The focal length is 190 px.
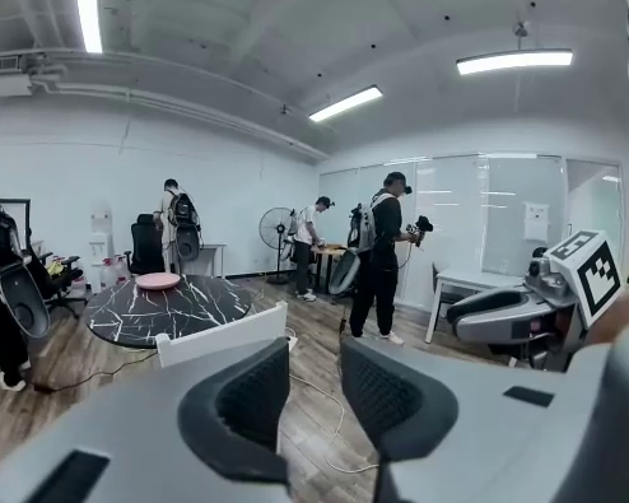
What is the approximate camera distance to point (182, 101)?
6.260 feet

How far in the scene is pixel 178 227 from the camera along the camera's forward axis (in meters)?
1.96

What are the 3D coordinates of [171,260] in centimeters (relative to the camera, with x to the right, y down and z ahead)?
(-178.3, 11.8, 207.9)

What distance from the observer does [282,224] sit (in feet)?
11.60

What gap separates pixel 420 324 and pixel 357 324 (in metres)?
1.09

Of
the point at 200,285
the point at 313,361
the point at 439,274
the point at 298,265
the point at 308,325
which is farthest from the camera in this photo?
the point at 298,265

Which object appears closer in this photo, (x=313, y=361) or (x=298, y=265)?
(x=313, y=361)

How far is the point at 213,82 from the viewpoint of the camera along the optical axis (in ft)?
7.57

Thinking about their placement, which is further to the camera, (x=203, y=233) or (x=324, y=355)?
(x=203, y=233)

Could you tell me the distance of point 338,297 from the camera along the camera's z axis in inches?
119.93

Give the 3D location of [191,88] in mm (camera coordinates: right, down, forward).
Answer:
(-2023, -2664, 2244)

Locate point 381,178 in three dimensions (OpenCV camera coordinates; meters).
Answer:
(1.169, -1.271, 3.133)

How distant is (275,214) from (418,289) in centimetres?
275.7

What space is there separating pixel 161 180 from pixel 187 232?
1232 mm

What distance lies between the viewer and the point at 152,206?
2.34 metres

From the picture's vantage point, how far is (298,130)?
366.0 centimetres

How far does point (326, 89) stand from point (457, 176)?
8.629 feet

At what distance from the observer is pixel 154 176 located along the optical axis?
229.0cm

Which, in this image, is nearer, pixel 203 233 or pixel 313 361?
pixel 313 361

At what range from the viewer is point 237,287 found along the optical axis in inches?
41.60

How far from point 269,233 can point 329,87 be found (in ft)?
9.37

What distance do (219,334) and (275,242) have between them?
320.1 cm

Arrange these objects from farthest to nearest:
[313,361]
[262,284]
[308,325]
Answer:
[262,284]
[308,325]
[313,361]
